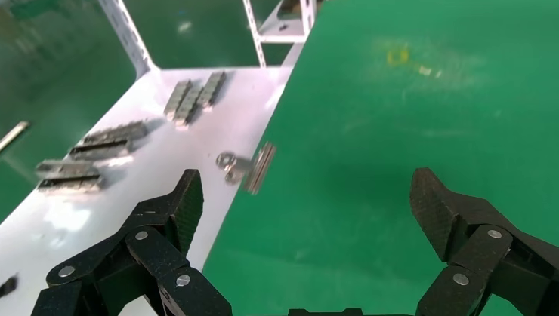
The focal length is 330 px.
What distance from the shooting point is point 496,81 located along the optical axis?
417 millimetres

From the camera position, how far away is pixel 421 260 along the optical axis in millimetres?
278

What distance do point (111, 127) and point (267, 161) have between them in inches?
18.53

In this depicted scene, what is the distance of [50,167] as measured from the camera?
0.61 meters

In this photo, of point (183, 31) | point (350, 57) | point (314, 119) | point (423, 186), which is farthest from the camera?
point (183, 31)

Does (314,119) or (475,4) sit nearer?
(314,119)

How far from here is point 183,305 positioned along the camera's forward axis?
0.08 m

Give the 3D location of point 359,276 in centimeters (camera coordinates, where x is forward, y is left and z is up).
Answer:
(27.9, -6.8, -10.1)

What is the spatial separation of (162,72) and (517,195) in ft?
2.56

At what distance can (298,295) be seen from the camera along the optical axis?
0.28m

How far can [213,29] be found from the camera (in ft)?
8.47

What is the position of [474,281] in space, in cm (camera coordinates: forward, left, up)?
(8.4, -5.0, -3.2)

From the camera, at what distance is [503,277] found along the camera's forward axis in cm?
10.0

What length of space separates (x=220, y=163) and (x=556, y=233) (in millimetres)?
336

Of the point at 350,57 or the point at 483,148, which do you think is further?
the point at 350,57

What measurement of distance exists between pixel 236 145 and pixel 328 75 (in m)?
0.21

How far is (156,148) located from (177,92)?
0.16 meters

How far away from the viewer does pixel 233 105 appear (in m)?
0.67

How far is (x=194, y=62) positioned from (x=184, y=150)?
6.102 ft

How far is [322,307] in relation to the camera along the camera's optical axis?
10.51 inches

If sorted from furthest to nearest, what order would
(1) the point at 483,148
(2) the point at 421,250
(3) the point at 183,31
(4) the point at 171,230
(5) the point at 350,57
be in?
(3) the point at 183,31, (5) the point at 350,57, (1) the point at 483,148, (2) the point at 421,250, (4) the point at 171,230

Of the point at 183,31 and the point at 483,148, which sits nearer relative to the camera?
the point at 483,148

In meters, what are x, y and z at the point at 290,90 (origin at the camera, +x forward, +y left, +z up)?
(0.482, -0.016, 0.099)
